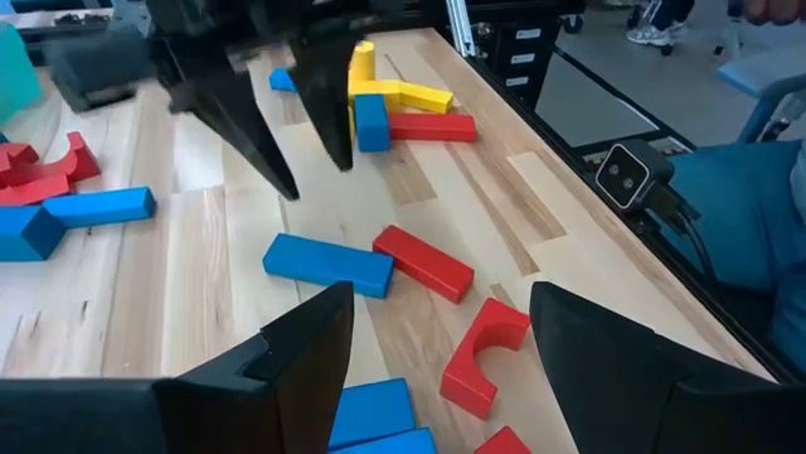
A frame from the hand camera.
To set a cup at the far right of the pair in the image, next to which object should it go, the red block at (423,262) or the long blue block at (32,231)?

the red block

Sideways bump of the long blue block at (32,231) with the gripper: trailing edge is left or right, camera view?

right

